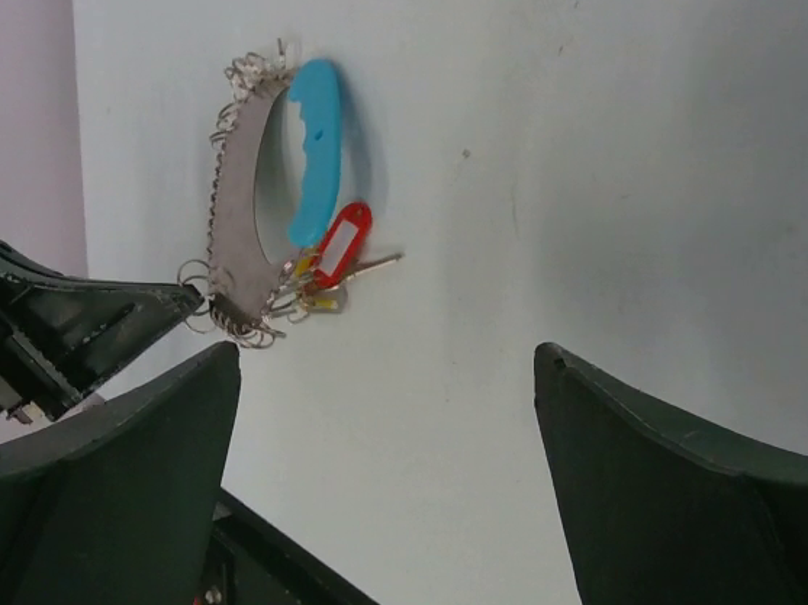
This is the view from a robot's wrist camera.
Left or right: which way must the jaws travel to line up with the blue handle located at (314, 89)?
left

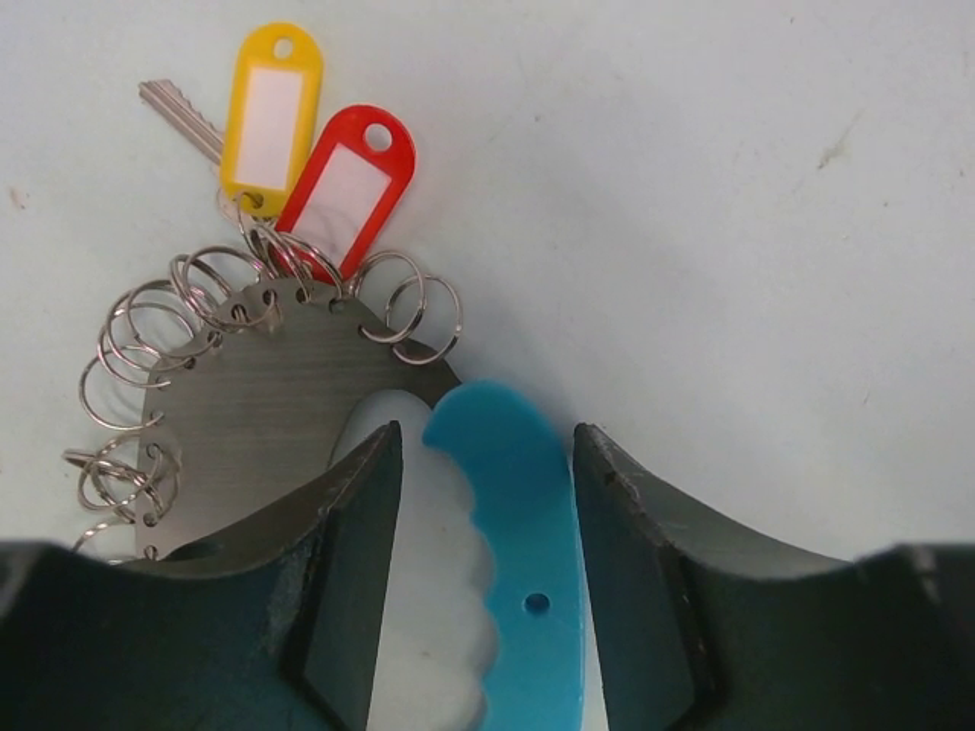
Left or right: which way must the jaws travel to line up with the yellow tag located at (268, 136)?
left

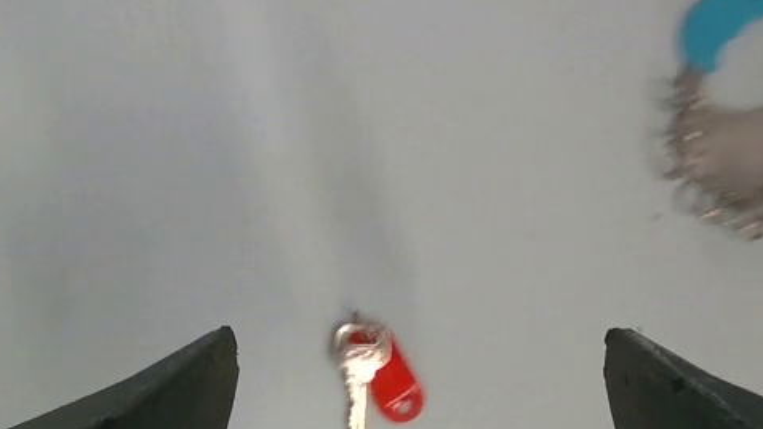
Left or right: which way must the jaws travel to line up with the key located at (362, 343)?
left

